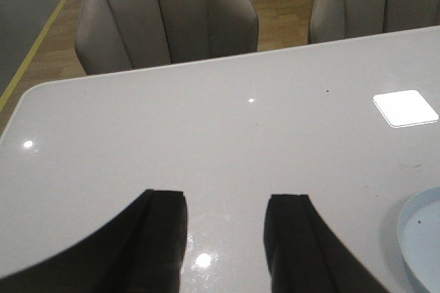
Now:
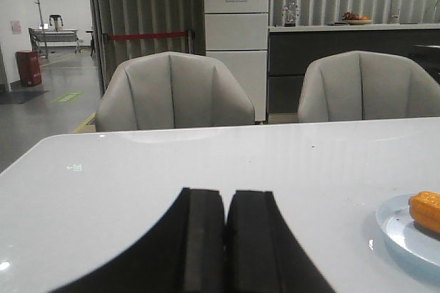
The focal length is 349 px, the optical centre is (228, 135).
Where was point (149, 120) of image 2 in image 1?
[137, 37]
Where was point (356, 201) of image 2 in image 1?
[374, 191]
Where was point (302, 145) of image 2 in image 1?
[315, 89]
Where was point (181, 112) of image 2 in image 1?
[173, 24]
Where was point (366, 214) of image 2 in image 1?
[386, 212]
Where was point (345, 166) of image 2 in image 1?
[363, 125]
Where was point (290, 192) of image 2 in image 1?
[302, 178]
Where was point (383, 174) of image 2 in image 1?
[407, 139]
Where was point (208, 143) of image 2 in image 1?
[207, 92]
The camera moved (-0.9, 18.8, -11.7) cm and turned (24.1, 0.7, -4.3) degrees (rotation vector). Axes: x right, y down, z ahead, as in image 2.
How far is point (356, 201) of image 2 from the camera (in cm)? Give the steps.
Match in image 1: (374, 191)
Lens distortion: small
Corrected for the turn = (374, 191) rotated by (-24.1, -0.7, 4.3) degrees = (384, 376)
Parallax in y = 376 - 201 = 175 px
Pixels from centre = 376 - 135 = 241 px
Depth = (focal length * move down - pixels from centre * move ahead) / parallax = (349 * 18.8 - 241 * (-11.7)) / 175 = (6561.2 - (-2819.7)) / 175 = 9380.9 / 175 = 53.6 cm
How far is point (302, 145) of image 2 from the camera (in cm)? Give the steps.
Match in image 1: (315, 89)
Lens distortion: small
Corrected for the turn = (315, 89) rotated by (-24.1, -0.7, 4.3) degrees = (311, 246)
Parallax in y = 246 - 145 = 101 px
Pixels from centre = 246 - 135 = 111 px
Depth = (focal length * move down - pixels from centre * move ahead) / parallax = (349 * 18.8 - 111 * (-11.7)) / 101 = (6561.2 - (-1298.7)) / 101 = 7859.9 / 101 = 77.8 cm
